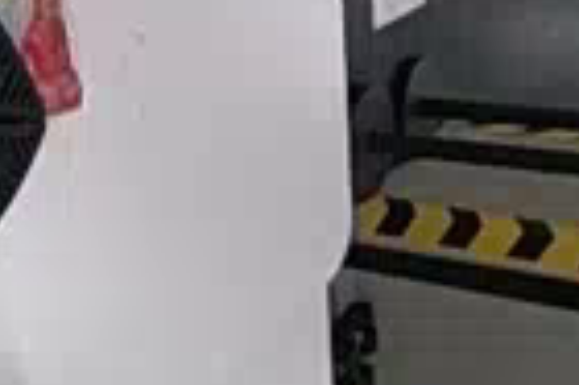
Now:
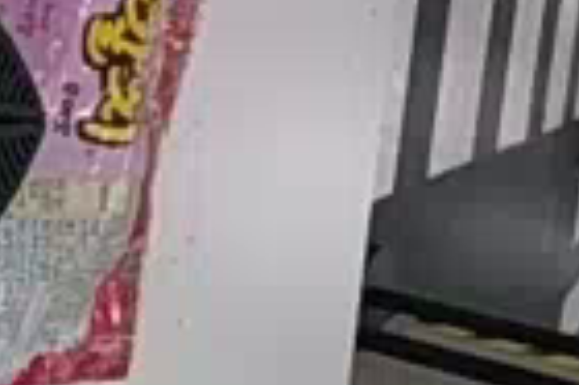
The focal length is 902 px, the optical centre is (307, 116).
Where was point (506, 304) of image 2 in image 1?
[557, 96]
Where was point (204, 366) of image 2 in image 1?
[183, 159]
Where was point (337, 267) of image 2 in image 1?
[316, 68]
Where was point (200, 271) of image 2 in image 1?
[159, 71]
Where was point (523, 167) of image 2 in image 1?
out of view
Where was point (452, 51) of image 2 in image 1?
out of view
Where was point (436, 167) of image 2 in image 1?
out of view
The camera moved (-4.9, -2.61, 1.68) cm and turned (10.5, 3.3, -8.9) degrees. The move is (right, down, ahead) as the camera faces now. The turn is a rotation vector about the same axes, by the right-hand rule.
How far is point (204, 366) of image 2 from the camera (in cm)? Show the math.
In image 1: (183, 159)
Lens distortion: small
Corrected for the turn = (183, 159) rotated by (-10.5, -3.3, 8.9) degrees = (108, 304)
Disparity in x = 108 - 204 = -96 px
Pixels from centre = 108 - 307 = -199 px
Depth = (focal length * move right - pixels from centre * move ahead) / disparity = (902 * (-4.9) - (-199) * 1.68) / (-96) = (-4419.8 - (-334.32)) / (-96) = -4085.48 / (-96) = 42.6 cm
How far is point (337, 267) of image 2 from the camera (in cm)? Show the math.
In image 1: (316, 68)
Lens distortion: small
Corrected for the turn = (316, 68) rotated by (-10.5, -3.3, 8.9) degrees = (258, 231)
Disparity in x = 258 - 337 = -79 px
Pixels from centre = 258 - 307 = -49 px
Depth = (focal length * move right - pixels from centre * move ahead) / disparity = (902 * (-4.9) - (-49) * 1.68) / (-79) = (-4419.8 - (-82.32)) / (-79) = -4337.48 / (-79) = 54.9 cm
